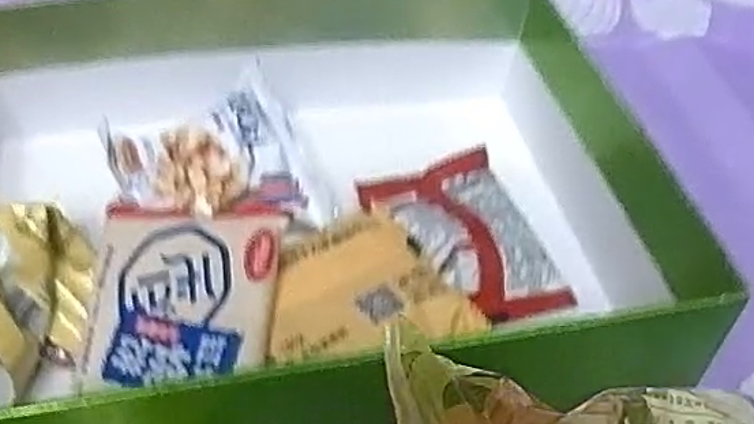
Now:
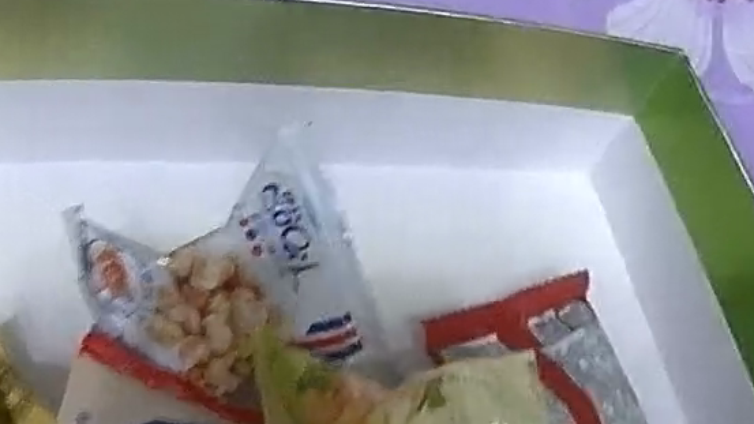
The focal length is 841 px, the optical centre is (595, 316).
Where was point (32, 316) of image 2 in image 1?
[83, 216]
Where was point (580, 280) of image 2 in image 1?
[480, 153]
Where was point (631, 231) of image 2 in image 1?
[530, 126]
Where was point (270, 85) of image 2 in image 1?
[238, 50]
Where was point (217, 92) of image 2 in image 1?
[203, 60]
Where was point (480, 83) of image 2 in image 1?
[388, 30]
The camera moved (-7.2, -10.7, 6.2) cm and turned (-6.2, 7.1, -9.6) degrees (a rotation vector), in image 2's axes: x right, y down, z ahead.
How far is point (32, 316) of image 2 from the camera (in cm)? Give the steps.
Same point in image 1: (83, 216)
Lens distortion: too large to triangulate
Depth by eye ≈ 19.6 cm
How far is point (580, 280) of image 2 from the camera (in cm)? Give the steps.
Same point in image 1: (480, 153)
Lens distortion: small
With the camera's turn undone = (480, 153) rotated by (6.2, -7.1, 9.6) degrees = (405, 24)
Shift in y = 24 - 280 = -256 px
Pixels from centre = 24 - 316 = -292 px
Depth = (focal length * move down - pixels from centre * move ahead) / shift = (841 * (-10.7) - (-292) * 6.2) / (-256) = (-8998.7 - (-1810.4)) / (-256) = -7188.3 / (-256) = 28.1 cm
